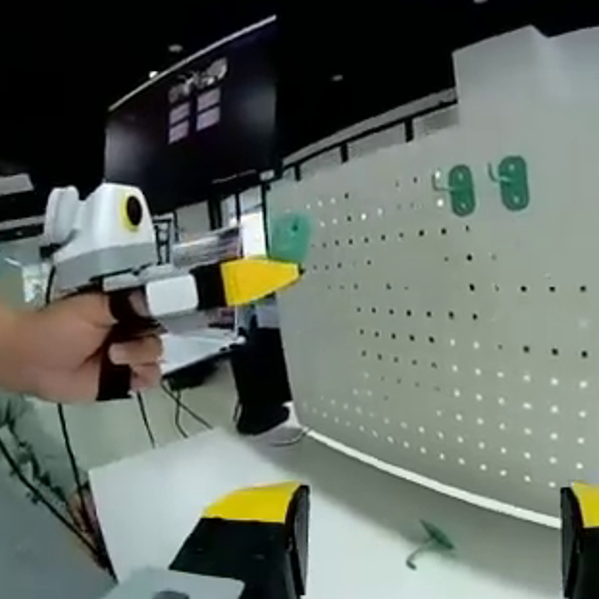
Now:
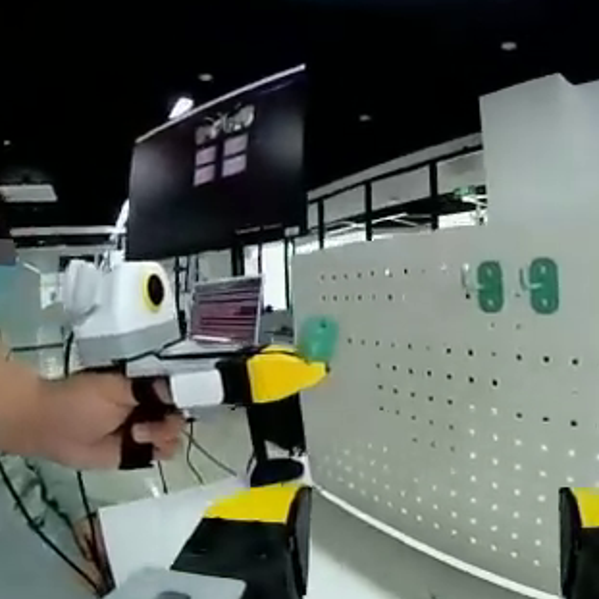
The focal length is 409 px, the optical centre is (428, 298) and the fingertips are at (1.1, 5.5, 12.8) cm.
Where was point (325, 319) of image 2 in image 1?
[298, 221]
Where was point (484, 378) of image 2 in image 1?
[461, 284]
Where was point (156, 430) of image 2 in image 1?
[134, 350]
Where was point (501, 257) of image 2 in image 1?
[471, 160]
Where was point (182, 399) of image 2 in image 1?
[157, 307]
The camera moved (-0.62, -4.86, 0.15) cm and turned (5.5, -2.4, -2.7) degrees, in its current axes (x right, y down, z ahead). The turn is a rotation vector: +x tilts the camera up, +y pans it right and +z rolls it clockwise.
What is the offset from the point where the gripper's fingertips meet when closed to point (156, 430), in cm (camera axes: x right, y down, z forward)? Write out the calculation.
Same point in image 1: (134, 350)
Lens distortion: too large to triangulate
Estimated depth ≈ 22.5 cm
Right of the camera ≈ -18.7 cm
Down from the camera ≈ 9.1 cm
Offset = (right, down, depth) - fingertips = (-18.7, 9.1, 22.5) - (1.1, 5.5, 12.8) = (-19.8, 3.6, 9.7) cm
If I closed now, would that point be between the fingertips? no
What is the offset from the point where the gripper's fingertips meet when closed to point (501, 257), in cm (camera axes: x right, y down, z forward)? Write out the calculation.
Same point in image 1: (471, 160)
Lens distortion: too large to triangulate
Estimated depth ≈ 34.2 cm
Right of the camera = (x - centre x) * depth / focal length = (501 - 428) * 34.2 / 409 = 6.1 cm
Down from the camera = (y - centre y) * depth / focal length = (257 - 298) * 34.2 / 409 = -3.4 cm
Offset = (right, down, depth) - fingertips = (6.1, -3.4, 34.2) - (1.1, 5.5, 12.8) = (5.0, -8.9, 21.4) cm
If I closed now, would that point be between the fingertips? no
